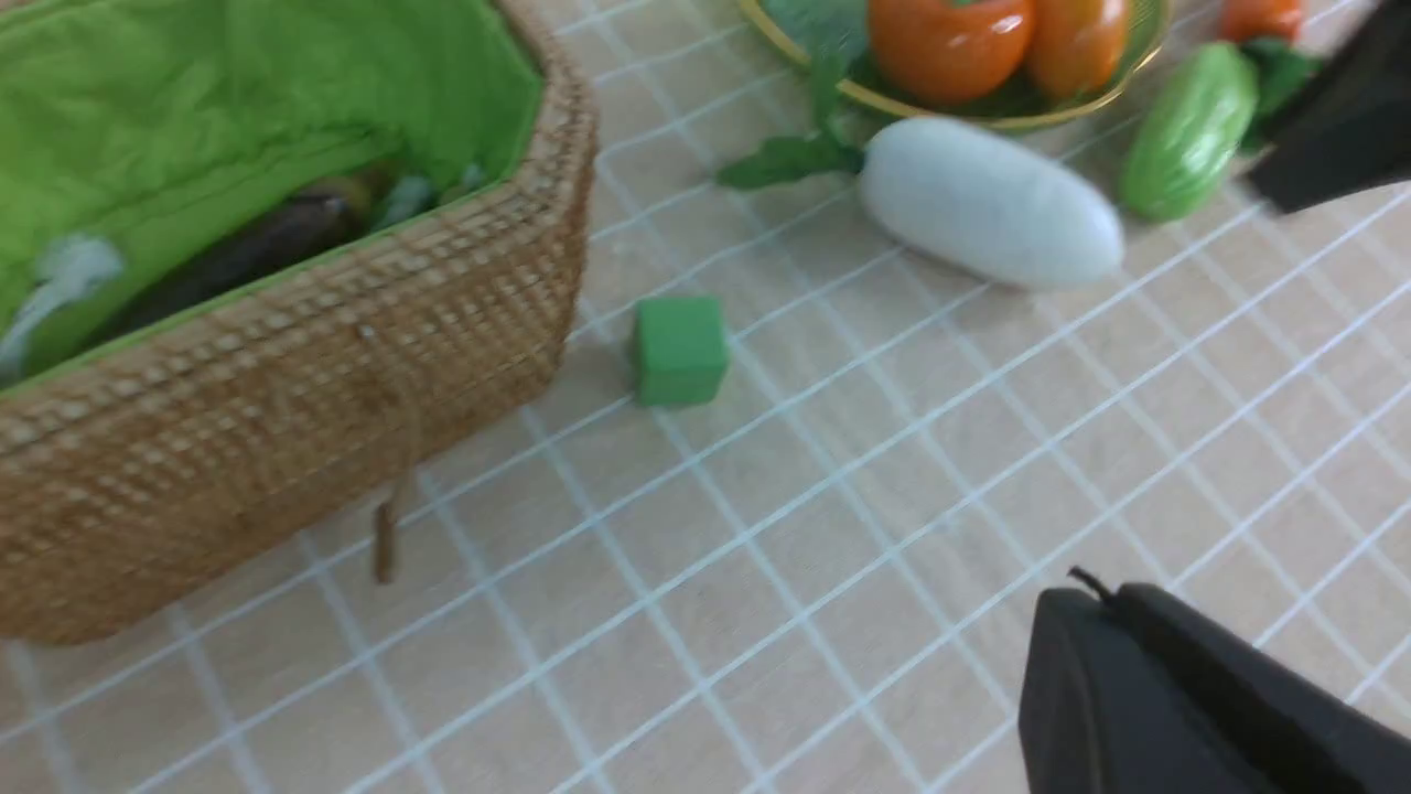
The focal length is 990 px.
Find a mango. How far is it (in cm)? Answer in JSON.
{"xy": [1074, 39], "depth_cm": 50.5}
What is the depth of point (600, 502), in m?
0.415
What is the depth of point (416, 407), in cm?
36.1
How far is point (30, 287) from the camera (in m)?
0.386
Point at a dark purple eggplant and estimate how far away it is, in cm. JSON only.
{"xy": [254, 249], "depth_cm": 39.9}
